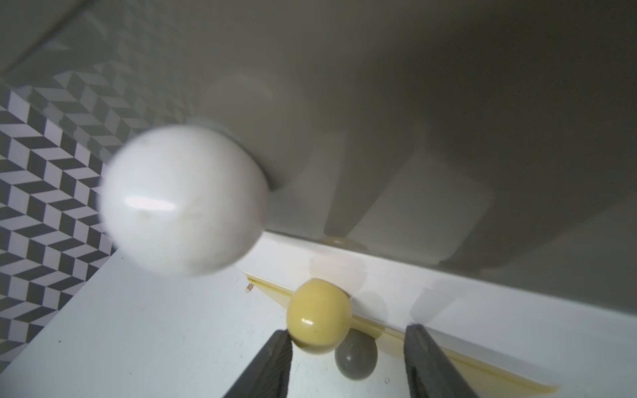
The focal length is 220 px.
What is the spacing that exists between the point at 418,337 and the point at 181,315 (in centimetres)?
28.3

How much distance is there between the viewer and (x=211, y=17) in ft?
0.12

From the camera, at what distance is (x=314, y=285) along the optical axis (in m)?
0.10

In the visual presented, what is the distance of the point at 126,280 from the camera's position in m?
0.33

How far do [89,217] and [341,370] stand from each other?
507mm

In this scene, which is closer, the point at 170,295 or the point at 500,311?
the point at 500,311

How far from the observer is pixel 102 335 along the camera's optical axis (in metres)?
0.28

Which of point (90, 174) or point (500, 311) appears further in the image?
point (90, 174)

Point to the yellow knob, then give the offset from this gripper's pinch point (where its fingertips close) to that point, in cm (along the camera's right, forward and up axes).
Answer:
[318,315], offset (-1.1, -0.2, 0.9)

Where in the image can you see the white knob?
(183, 203)

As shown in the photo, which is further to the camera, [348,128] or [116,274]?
[116,274]

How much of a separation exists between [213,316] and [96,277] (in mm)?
272

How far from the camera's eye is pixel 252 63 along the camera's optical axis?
0.04 m

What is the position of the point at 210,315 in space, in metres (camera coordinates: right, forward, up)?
(-0.139, 0.248, -0.113)

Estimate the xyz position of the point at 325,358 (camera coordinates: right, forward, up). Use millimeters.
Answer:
(-8, 190, -120)

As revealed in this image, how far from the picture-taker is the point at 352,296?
0.362 ft

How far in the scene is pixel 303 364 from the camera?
192mm

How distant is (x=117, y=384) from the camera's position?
23.5 centimetres

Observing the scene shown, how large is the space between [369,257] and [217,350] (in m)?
0.23
